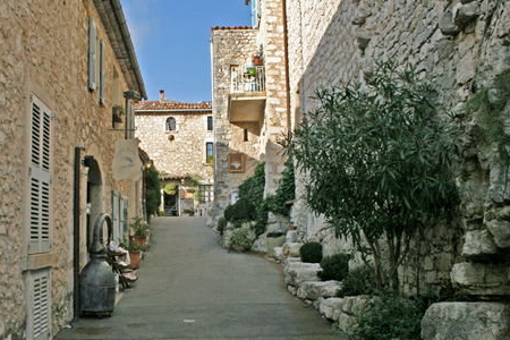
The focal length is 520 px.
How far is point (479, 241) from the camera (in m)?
4.242
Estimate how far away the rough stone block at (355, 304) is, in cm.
610.5
